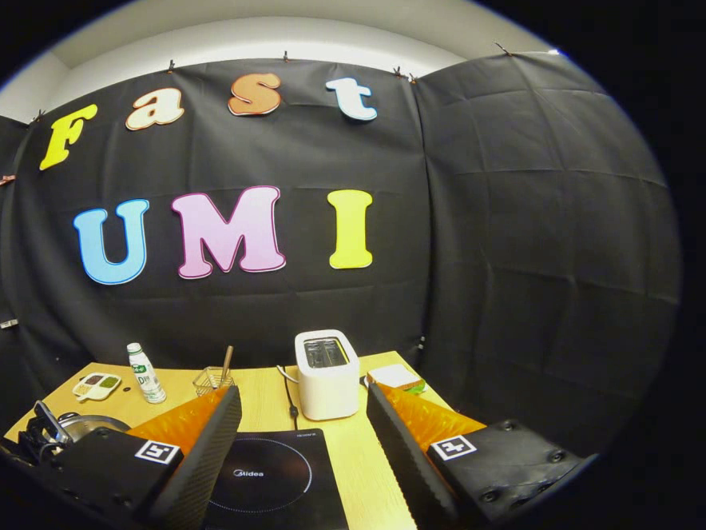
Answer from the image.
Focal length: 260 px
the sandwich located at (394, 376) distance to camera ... 0.601 m
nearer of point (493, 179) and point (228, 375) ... point (228, 375)
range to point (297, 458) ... 0.313 m
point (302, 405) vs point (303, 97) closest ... point (302, 405)
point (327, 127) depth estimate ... 0.909 m
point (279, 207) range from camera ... 0.858 m
